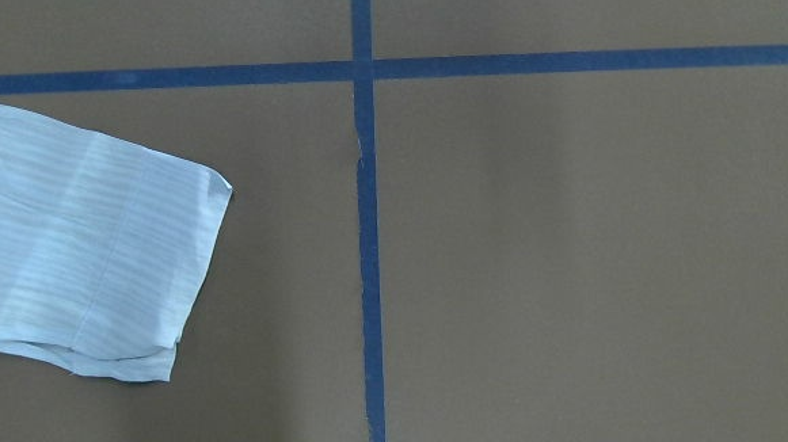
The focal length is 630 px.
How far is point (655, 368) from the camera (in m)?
0.33
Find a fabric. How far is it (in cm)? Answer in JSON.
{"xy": [83, 232], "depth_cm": 32.5}
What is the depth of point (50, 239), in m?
0.33
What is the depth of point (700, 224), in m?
0.33
